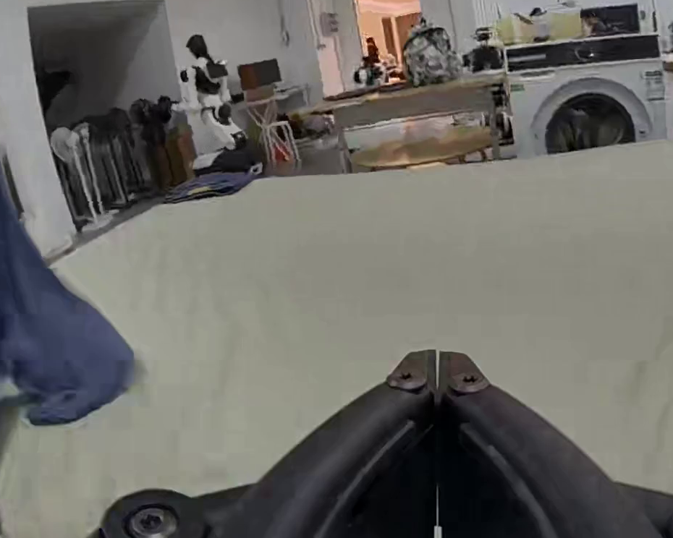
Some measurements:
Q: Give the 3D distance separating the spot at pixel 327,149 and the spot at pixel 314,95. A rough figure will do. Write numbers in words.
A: One hundred eighty-five centimetres.
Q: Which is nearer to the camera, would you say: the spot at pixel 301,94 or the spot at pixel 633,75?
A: The spot at pixel 633,75.
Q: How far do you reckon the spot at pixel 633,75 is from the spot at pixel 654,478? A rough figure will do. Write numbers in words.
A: One hundred thirty-nine centimetres.
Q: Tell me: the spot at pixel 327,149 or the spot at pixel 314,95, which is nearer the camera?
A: The spot at pixel 327,149.
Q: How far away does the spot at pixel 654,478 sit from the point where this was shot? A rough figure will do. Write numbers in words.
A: Twenty-one centimetres.
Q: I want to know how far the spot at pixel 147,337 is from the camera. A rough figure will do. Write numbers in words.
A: Fifty-eight centimetres.
